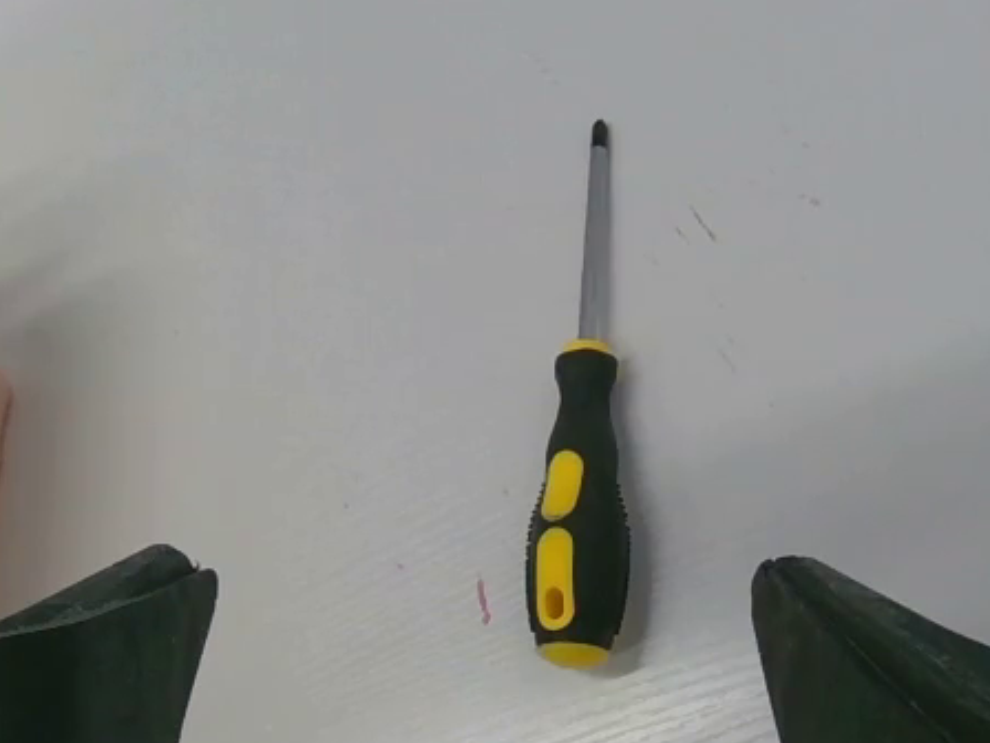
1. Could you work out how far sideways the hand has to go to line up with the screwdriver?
25 millimeters right
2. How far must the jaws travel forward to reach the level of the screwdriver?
75 millimeters
